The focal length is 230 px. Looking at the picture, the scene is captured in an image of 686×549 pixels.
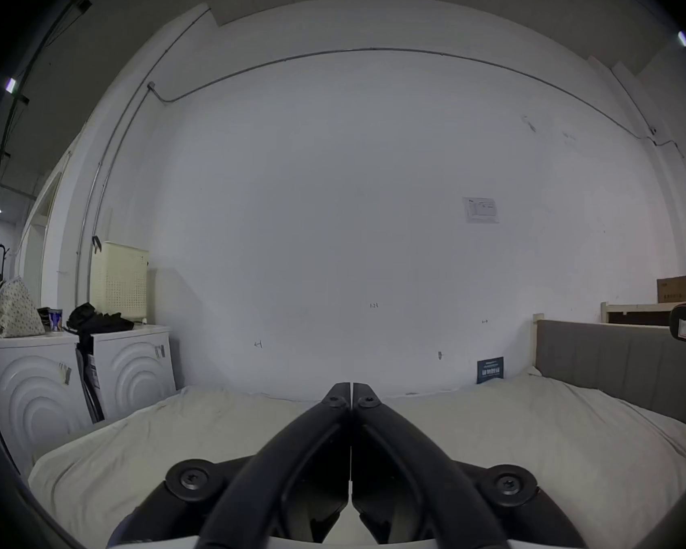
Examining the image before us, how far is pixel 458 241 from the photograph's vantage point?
3.757 feet

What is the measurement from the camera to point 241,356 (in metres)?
1.181

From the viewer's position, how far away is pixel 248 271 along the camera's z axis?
1.234m

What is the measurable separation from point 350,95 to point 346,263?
1234 mm

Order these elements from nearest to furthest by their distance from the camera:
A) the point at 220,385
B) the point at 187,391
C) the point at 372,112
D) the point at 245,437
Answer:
the point at 245,437 → the point at 187,391 → the point at 220,385 → the point at 372,112

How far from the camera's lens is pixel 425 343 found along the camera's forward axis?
109.8cm

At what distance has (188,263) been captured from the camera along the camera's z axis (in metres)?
1.289

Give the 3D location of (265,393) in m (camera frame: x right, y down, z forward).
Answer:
(-0.436, 0.654, 1.121)

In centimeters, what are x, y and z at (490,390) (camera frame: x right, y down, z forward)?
(70.2, 55.4, 86.1)

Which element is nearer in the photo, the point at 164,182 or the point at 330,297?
the point at 330,297

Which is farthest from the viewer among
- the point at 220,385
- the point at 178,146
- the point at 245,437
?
the point at 178,146

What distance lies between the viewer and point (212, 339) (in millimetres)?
1212

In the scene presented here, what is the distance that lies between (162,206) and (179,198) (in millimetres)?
188

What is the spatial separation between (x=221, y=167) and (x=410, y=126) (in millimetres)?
1285

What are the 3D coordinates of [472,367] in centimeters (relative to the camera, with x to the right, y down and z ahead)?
(69.7, 50.4, 105.2)

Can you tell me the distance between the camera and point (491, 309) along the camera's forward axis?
1.083m

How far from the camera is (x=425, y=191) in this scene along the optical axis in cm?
119.4

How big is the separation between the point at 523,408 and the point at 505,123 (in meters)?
1.868

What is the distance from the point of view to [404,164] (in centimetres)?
122.4

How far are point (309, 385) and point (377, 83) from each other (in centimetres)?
207.7

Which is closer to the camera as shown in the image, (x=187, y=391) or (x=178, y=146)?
(x=187, y=391)

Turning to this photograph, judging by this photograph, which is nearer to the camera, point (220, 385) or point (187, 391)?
point (187, 391)

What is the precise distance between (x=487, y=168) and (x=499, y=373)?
49.18 inches
